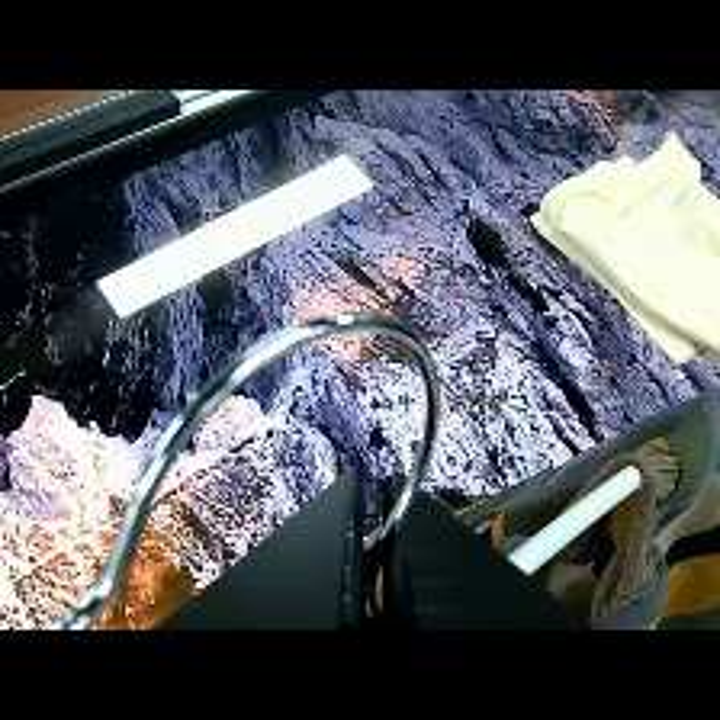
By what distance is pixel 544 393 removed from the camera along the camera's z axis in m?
0.615

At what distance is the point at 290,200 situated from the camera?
74.3 cm

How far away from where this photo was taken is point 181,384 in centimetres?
61.7

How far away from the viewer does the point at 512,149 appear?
791mm

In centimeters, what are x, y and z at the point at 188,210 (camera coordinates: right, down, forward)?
(-14.5, -15.5, 73.4)

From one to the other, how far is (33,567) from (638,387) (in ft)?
1.559

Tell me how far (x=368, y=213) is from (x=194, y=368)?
233mm

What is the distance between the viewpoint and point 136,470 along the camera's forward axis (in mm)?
572

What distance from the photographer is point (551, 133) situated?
2.648 ft

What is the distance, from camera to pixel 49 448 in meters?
0.582

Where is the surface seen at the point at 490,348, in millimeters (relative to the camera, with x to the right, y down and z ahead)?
(124, -20, 640)

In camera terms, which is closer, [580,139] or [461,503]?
[461,503]

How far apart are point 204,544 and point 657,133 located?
2.058 ft

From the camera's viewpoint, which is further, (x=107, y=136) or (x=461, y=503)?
(x=107, y=136)

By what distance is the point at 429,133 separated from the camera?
0.804 m

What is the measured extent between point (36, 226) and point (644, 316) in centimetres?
55.4

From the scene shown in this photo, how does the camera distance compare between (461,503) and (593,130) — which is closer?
(461,503)

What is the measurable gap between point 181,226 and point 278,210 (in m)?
0.092

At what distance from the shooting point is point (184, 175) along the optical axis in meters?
0.764

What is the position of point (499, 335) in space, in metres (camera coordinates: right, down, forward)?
(0.134, -0.031, 0.649)

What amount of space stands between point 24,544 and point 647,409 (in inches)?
18.78
